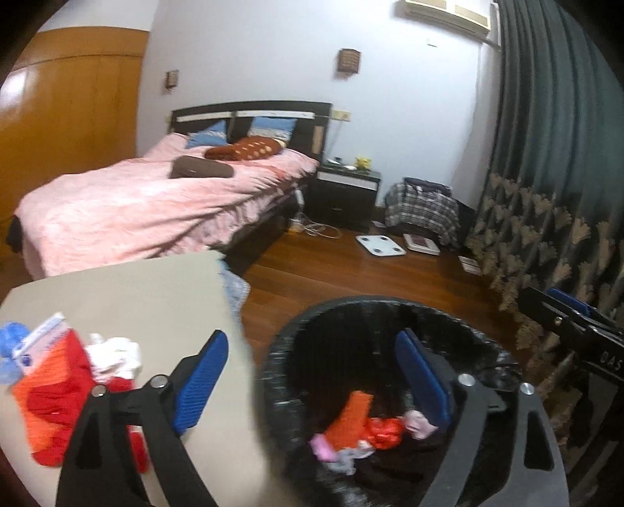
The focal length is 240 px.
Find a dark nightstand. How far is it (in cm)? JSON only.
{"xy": [341, 197], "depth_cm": 178.6}
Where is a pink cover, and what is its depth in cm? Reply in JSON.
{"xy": [124, 211], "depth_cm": 54.8}
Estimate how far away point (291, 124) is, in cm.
181.3
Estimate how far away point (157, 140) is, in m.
2.33
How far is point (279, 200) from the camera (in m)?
1.43
